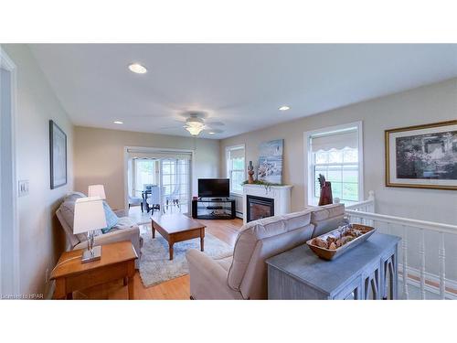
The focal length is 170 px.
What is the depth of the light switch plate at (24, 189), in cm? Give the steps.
Edge pixels: (23, 180), (23, 196)
Physical span ≈ 12.0 cm
Span in pixels = 196 − 180 = 16 px
Depth = focal length × physical span ÷ span in pixels = 170 × 12.0 ÷ 16 = 127.5 cm
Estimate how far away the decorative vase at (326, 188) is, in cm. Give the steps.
Edge pixels: (322, 174), (323, 205)
Physical span ≈ 38.7 cm
Span in pixels = √((323 − 322)² + (205 − 174)²) = 31 px
Depth = focal length × physical span ÷ span in pixels = 170 × 38.7 ÷ 31 = 212.2 cm
